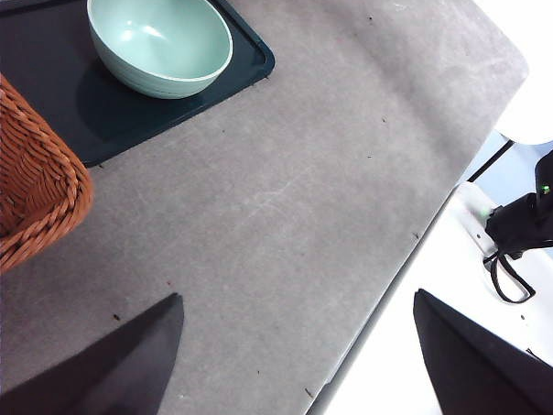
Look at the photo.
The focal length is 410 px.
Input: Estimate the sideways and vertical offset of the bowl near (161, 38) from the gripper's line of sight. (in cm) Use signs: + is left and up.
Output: (13.8, 7.9)
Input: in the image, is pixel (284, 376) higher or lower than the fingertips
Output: lower
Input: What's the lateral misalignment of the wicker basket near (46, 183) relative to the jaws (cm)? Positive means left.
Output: 16.3
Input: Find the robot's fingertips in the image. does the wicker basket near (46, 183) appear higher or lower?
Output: higher
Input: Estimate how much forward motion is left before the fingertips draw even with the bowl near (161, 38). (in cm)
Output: 34.1
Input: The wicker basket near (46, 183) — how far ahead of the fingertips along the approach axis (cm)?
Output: 14.9
